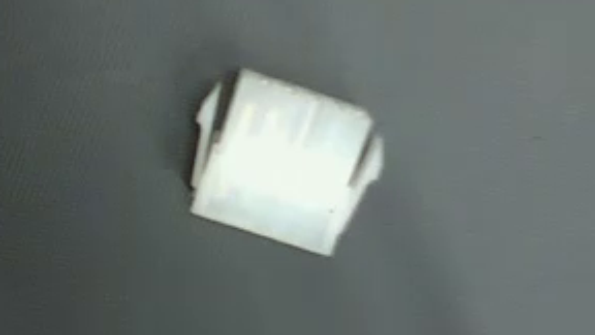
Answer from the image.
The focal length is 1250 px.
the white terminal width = 3 centimetres.
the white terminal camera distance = 20 centimetres.
